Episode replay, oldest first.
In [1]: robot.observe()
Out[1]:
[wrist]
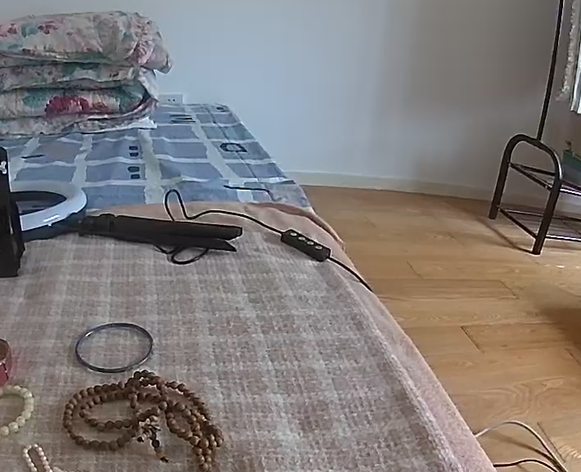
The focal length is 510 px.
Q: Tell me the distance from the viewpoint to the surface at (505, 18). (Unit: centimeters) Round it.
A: 191 cm
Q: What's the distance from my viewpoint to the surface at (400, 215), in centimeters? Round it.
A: 185 cm
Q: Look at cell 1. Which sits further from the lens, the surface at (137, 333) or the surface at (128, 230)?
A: the surface at (128, 230)
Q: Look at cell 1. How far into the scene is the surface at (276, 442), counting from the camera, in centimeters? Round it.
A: 35 cm
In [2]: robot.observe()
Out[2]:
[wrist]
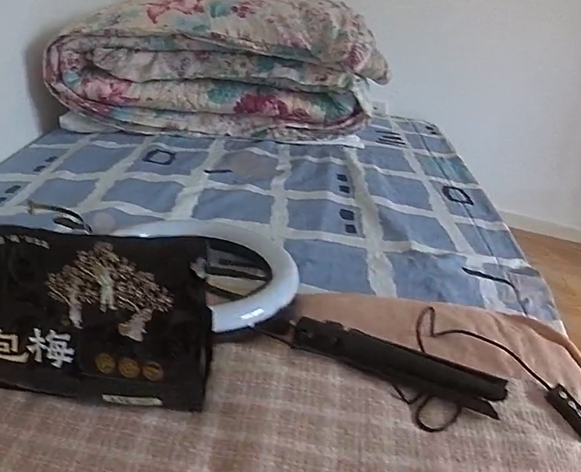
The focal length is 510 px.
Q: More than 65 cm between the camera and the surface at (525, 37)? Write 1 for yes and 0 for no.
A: 1
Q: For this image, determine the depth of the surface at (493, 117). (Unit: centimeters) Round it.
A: 151 cm
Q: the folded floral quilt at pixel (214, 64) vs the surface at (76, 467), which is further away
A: the folded floral quilt at pixel (214, 64)
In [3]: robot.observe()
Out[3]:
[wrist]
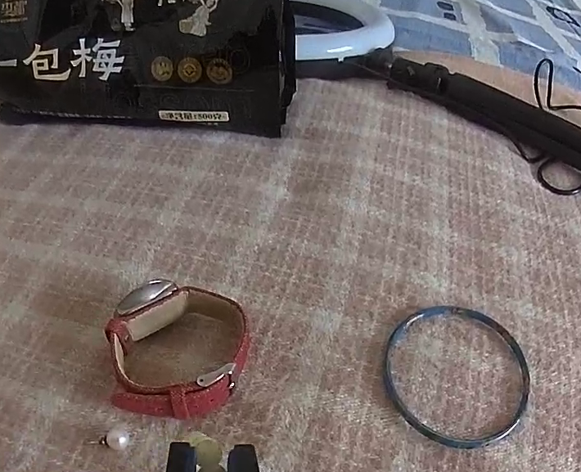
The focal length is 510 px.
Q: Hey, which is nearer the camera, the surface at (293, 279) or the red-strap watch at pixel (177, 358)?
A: the red-strap watch at pixel (177, 358)
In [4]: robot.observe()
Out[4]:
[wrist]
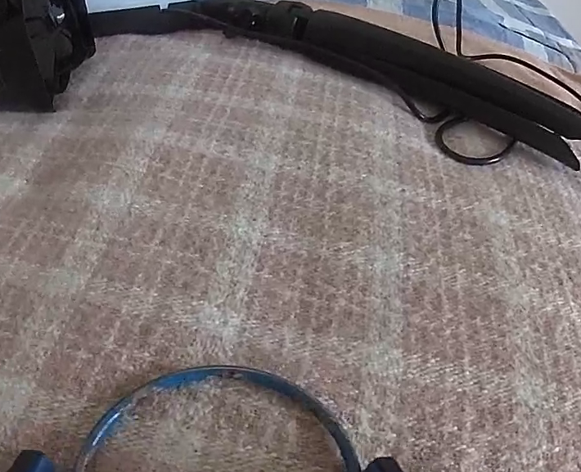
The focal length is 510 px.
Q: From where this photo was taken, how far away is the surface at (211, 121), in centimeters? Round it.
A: 22 cm
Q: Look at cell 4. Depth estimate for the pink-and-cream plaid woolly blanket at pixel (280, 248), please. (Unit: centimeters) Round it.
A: 17 cm
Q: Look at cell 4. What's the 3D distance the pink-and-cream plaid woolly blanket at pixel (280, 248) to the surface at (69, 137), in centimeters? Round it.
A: 11 cm
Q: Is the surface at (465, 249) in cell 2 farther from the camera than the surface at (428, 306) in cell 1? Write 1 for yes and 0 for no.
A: 0
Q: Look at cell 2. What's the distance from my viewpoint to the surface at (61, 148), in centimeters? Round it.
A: 102 cm
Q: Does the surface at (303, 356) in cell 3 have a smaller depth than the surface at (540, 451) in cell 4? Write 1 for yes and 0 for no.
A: 0
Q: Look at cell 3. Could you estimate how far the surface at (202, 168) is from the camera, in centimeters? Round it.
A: 30 cm
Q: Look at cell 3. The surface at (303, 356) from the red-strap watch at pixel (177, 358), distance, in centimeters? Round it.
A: 5 cm
